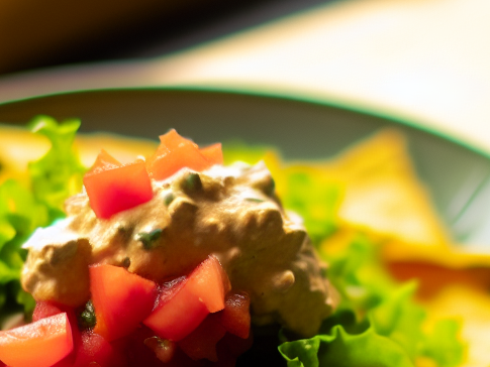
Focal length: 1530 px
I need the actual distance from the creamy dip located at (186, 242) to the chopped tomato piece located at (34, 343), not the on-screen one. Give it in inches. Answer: 1.5 in
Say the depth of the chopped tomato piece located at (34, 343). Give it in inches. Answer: 12.9 in
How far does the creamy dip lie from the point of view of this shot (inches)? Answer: 13.0 in
